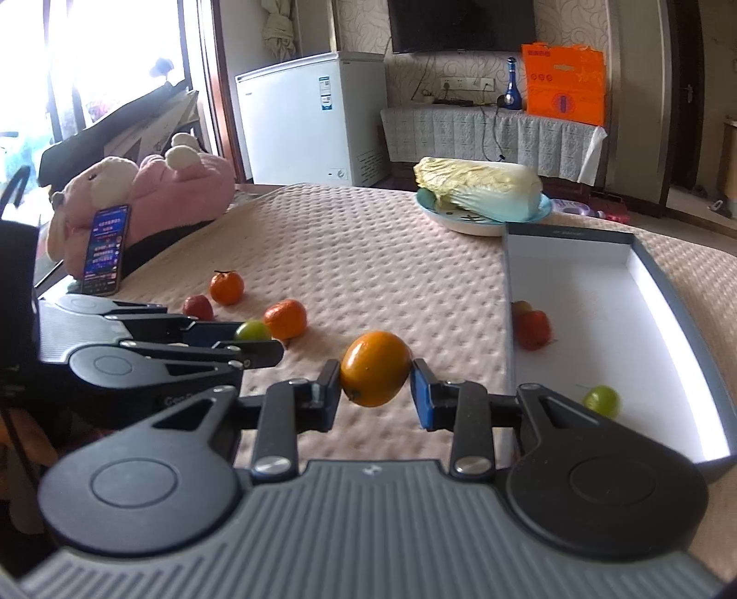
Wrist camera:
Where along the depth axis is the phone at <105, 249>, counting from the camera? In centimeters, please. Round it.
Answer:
about 42 centimeters
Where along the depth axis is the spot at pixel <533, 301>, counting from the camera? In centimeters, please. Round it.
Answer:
about 31 centimeters
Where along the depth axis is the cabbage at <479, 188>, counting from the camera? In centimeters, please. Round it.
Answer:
about 44 centimeters
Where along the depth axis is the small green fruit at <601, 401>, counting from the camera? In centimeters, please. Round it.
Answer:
about 18 centimeters
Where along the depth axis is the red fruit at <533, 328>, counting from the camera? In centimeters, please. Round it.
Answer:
about 25 centimeters
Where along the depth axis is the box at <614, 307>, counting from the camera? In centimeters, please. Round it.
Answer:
about 28 centimeters
